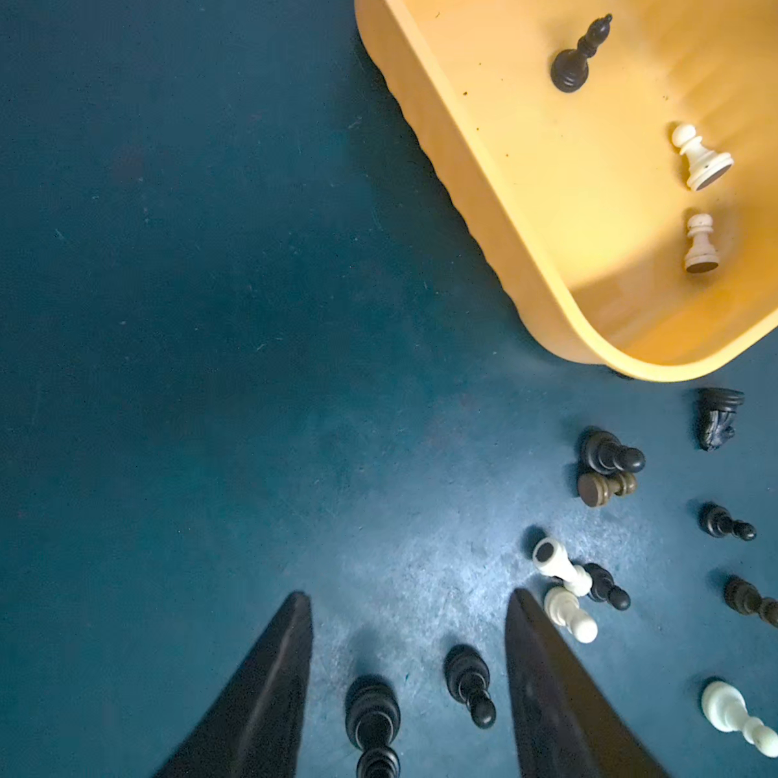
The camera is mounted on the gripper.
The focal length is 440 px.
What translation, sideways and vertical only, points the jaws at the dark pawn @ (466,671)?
To center the dark pawn @ (466,671) on the tool axis, the gripper moves 2.8 cm to the right and 11.8 cm down.
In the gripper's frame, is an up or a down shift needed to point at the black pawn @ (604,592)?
To aim directly at the black pawn @ (604,592), the end effector must shift, in its own frame, down.
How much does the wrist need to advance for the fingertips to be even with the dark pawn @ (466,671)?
To be level with the dark pawn @ (466,671), the gripper must still advance 6.2 cm.
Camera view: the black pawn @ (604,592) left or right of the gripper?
To grasp the black pawn @ (604,592), the jaws have to slide right.
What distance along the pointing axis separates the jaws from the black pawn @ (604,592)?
Counting only the direction the gripper points, the black pawn @ (604,592) is ahead of the jaw tips by 8.3 cm.
